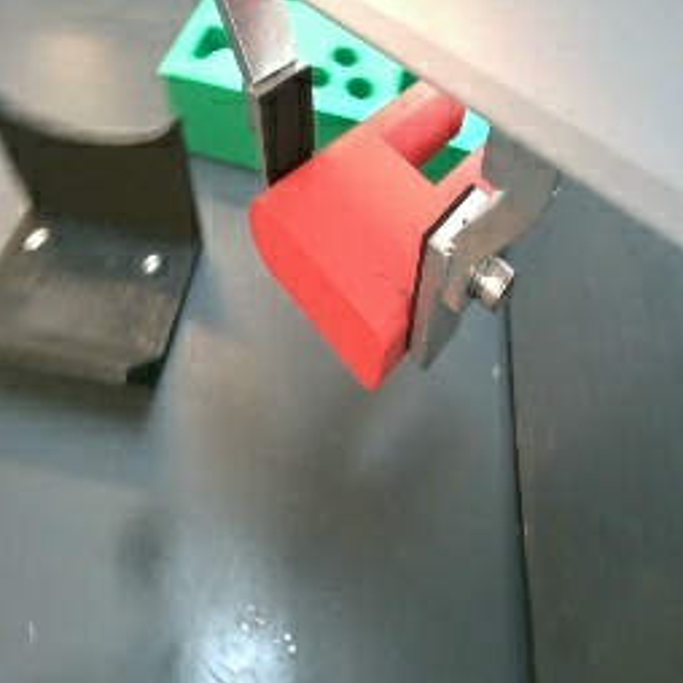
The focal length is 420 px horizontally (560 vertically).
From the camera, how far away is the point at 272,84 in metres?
0.141

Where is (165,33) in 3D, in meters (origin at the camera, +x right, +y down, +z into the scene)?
(-0.169, -0.222, 0.396)

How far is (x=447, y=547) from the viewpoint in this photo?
0.213m

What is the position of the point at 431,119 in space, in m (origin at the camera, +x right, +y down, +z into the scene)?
(0.039, -0.072, 0.181)

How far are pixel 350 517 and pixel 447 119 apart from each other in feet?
0.495

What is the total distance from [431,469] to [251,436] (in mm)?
100

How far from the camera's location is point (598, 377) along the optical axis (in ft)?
0.705

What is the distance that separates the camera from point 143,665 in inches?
7.07

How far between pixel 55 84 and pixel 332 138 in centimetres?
25.1

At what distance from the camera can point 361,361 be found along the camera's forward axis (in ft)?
0.453

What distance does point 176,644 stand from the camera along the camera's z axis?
0.184 meters

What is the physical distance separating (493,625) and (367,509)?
7.2cm

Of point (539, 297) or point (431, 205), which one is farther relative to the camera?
point (539, 297)

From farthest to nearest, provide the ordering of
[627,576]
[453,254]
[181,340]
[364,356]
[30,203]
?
1. [30,203]
2. [181,340]
3. [627,576]
4. [364,356]
5. [453,254]

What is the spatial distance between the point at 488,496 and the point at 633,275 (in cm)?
11.6

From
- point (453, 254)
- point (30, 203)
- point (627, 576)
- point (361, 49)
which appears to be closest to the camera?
point (453, 254)

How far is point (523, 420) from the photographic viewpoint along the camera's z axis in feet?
0.773

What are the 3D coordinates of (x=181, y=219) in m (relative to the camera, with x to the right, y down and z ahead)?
(-0.103, -0.059, 0.267)

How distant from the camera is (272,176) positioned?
159mm

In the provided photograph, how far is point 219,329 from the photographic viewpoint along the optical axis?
0.845 ft

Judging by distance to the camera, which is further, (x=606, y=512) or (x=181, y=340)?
(x=181, y=340)

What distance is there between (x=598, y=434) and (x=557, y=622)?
0.069m

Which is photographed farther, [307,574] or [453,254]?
[307,574]
